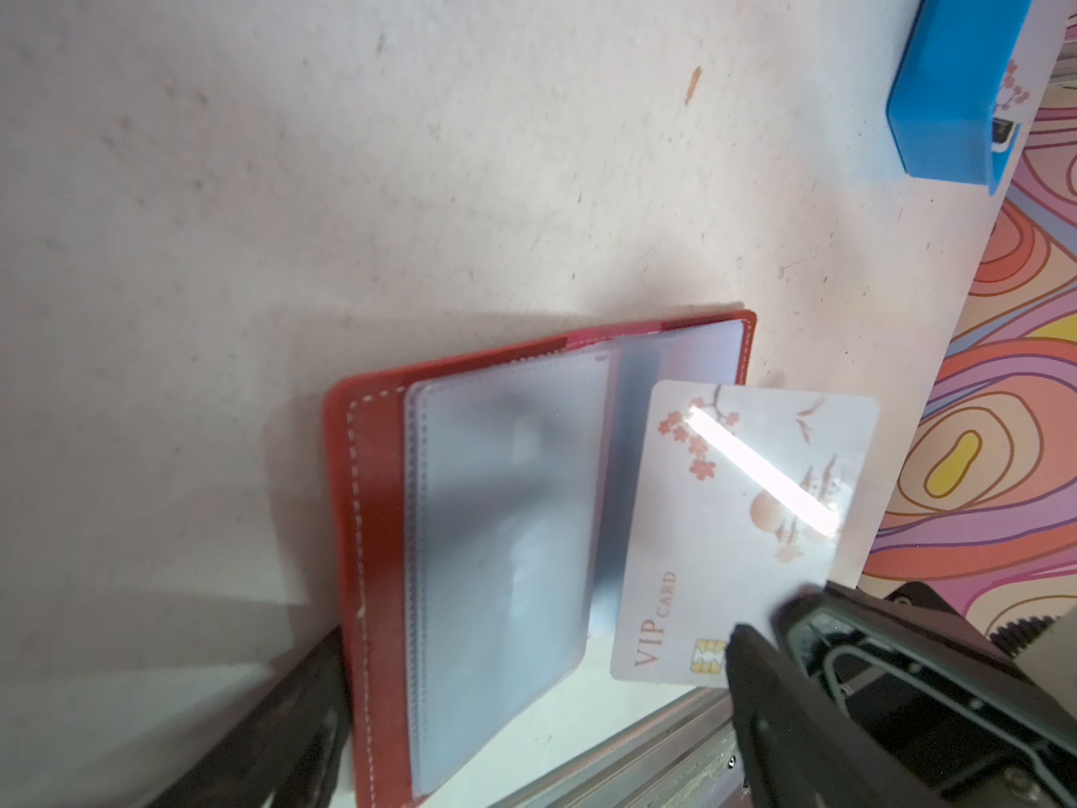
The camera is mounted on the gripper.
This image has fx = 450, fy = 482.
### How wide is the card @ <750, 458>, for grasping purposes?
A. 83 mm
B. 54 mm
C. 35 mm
B. 54 mm

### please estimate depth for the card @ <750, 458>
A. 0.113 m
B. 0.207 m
A. 0.113 m

